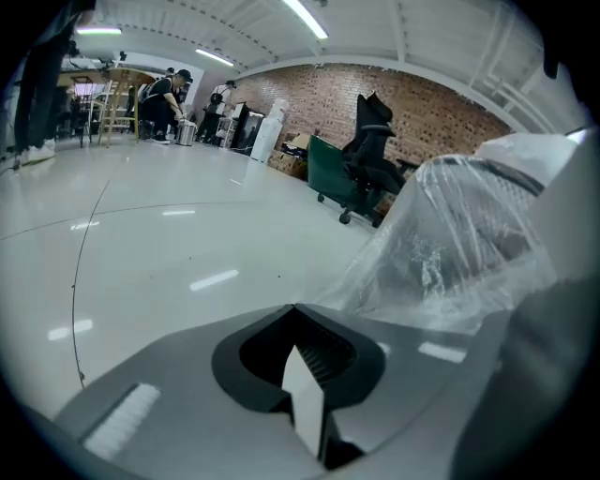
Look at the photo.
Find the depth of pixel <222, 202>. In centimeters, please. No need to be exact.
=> 47
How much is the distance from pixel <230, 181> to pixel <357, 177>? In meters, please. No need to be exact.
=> 0.92
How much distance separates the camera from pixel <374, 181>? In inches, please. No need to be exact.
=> 34
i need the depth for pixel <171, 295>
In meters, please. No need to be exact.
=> 0.16
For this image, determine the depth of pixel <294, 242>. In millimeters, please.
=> 433
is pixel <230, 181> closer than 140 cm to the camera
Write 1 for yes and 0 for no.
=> 1
